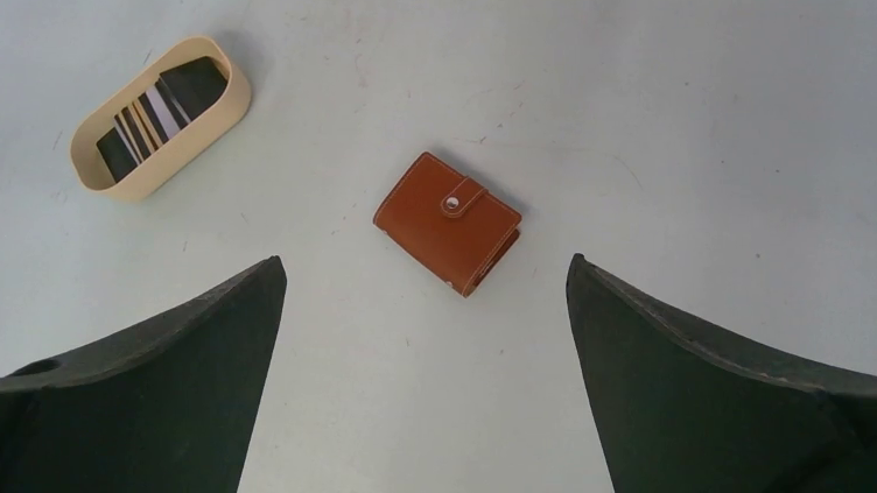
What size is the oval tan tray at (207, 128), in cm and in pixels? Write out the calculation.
True span ≈ 19.1 cm
Edge pixels: (83, 184), (231, 62)
Span in the image = √((231 − 83)² + (184 − 62)²) = 192 px
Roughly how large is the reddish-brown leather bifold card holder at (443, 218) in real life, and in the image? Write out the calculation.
True span ≈ 10.8 cm
Edge pixels: (398, 182), (498, 260)
Span in the image = √((498 − 398)² + (260 − 182)²) = 127 px
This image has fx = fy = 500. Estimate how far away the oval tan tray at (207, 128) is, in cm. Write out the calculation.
Distance = focal length × true span ÷ span in the image = 500 × 19.1 ÷ 192 = 49.7 cm
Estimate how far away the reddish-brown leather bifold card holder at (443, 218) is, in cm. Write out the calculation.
Distance = focal length × true span ÷ span in the image = 500 × 10.8 ÷ 127 = 42.5 cm
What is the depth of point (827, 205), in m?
0.36
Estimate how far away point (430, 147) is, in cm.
45.6
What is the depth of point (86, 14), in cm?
63.2
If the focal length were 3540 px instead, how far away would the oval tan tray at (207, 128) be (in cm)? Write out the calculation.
Distance = focal length × true span ÷ span in the image = 3540 × 19.1 ÷ 192 = 352.2 cm
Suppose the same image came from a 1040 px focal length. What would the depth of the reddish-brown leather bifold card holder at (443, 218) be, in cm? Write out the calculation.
Distance = focal length × true span ÷ span in the image = 1040 × 10.8 ÷ 127 = 88.4 cm
